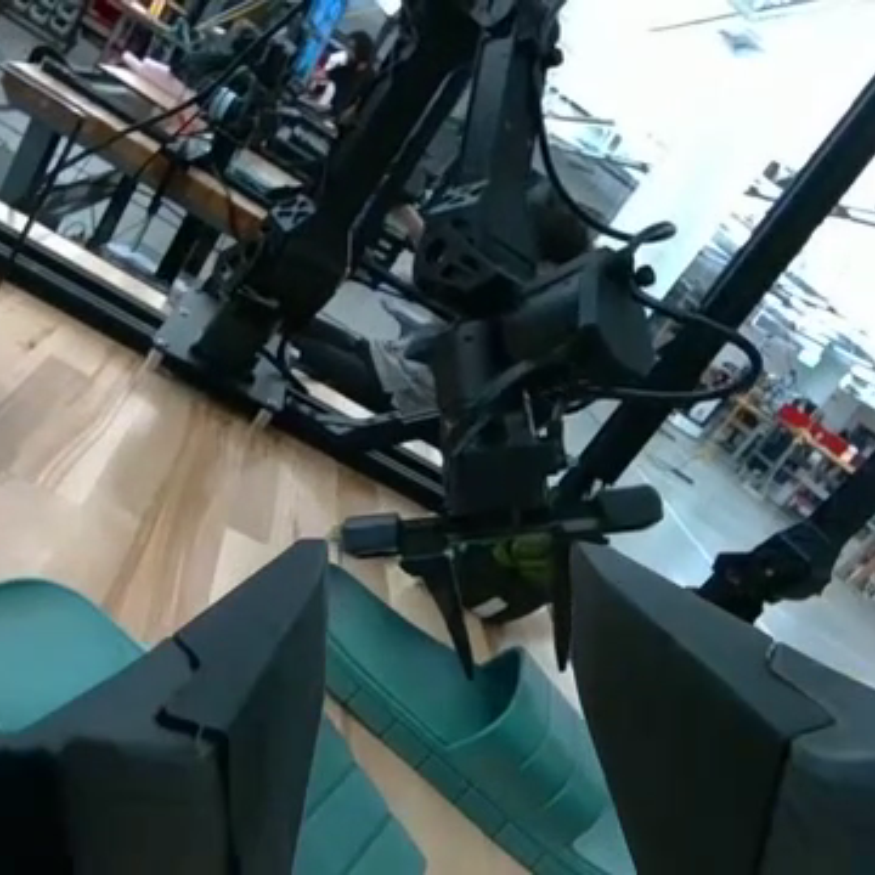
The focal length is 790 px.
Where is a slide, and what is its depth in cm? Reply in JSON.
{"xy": [489, 732], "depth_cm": 43.1}
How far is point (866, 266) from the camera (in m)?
4.363
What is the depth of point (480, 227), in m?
0.473
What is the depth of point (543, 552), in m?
0.580
